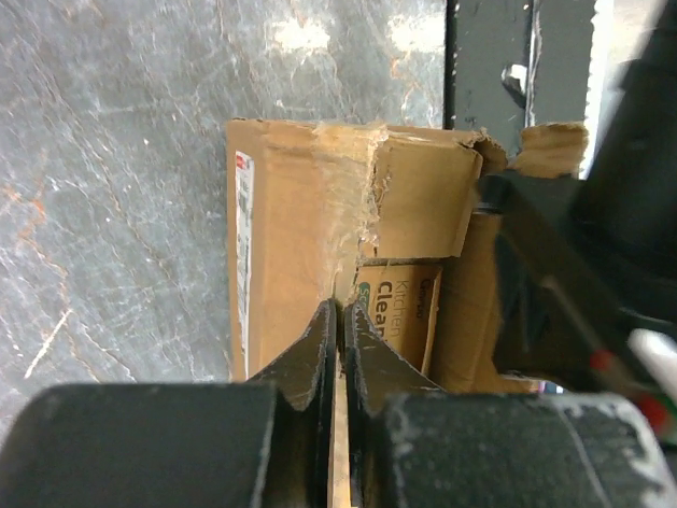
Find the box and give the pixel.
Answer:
[292,234]

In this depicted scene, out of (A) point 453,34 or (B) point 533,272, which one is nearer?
(B) point 533,272

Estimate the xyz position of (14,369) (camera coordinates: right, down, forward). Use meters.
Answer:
(-0.247, 0.088, 0.323)

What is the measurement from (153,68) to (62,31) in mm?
56

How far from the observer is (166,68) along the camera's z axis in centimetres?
28.6

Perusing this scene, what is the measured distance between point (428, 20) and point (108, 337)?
0.340 m

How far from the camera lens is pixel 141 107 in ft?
0.950

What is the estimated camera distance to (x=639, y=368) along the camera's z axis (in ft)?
0.265

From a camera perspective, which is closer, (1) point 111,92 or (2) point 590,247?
(2) point 590,247

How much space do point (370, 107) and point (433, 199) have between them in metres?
0.151

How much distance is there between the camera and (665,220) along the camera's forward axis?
0.092m

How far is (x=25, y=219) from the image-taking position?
0.296 meters

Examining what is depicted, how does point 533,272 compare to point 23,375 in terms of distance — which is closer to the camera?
point 533,272

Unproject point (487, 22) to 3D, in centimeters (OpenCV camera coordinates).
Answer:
(11.1, -17.3, 31.0)

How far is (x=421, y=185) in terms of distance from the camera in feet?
0.614

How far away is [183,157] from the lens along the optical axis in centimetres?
30.3

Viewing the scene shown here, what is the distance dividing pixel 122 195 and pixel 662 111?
31.0cm

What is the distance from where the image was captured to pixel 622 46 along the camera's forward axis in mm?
331
